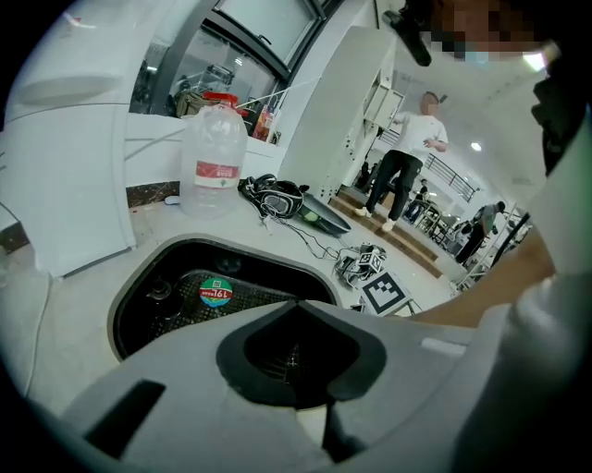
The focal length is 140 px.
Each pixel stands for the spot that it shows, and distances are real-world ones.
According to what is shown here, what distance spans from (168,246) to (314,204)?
39.20 inches

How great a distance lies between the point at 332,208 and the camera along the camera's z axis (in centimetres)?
169.8

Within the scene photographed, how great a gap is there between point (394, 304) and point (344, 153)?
1240 mm

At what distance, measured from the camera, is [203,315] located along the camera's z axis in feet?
0.531

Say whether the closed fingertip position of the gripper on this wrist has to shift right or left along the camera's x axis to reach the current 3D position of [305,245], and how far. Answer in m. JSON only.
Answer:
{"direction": "right", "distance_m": 0.038}

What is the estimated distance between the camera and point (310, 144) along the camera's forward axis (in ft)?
3.335

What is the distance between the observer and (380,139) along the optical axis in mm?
4689

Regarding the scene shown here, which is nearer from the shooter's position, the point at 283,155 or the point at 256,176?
the point at 256,176

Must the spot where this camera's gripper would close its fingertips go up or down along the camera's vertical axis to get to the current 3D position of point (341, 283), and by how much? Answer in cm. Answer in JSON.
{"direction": "down", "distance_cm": 17.0}

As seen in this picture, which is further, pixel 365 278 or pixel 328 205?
pixel 328 205

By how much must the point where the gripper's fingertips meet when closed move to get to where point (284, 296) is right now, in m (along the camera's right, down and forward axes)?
(-0.031, 0.066, 0.139)

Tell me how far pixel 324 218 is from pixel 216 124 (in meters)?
0.698

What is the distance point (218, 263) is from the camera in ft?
0.702

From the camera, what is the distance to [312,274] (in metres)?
0.233

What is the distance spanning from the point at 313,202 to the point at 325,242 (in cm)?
37.5

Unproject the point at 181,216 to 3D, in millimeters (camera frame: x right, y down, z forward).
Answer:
(-497, -70, 504)

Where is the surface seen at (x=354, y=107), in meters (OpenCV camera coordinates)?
(0.430, -0.933, 0.786)

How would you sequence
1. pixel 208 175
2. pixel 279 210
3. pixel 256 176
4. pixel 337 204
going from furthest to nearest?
pixel 337 204 → pixel 256 176 → pixel 279 210 → pixel 208 175

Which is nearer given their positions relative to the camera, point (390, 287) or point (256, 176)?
point (390, 287)

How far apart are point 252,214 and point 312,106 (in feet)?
3.314

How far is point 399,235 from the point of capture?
169.6 cm

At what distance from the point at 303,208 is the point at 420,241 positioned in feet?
6.180

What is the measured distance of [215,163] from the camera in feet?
1.432

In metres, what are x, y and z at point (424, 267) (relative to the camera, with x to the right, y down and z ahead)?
(1.625, 0.444, 1.396)

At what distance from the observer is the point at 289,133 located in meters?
1.048

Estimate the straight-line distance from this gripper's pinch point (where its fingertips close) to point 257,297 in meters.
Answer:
0.150

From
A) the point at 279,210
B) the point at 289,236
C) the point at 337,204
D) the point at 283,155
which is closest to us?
the point at 289,236
